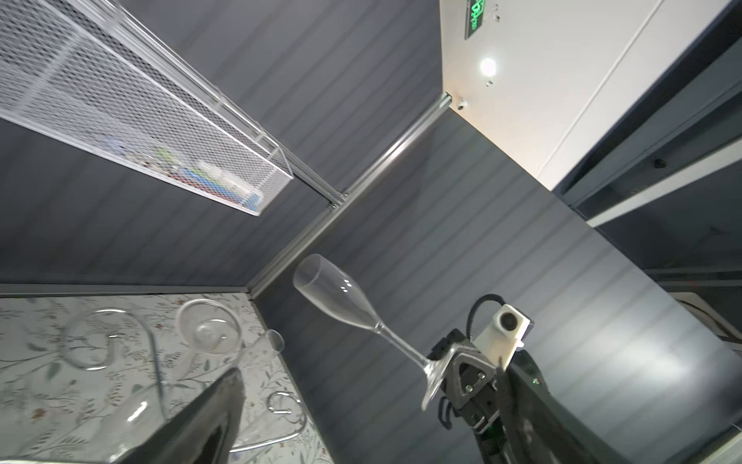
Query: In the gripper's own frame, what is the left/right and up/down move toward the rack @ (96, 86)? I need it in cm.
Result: left by 27.2cm, up by 9.4cm
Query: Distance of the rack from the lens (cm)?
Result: 26.0cm
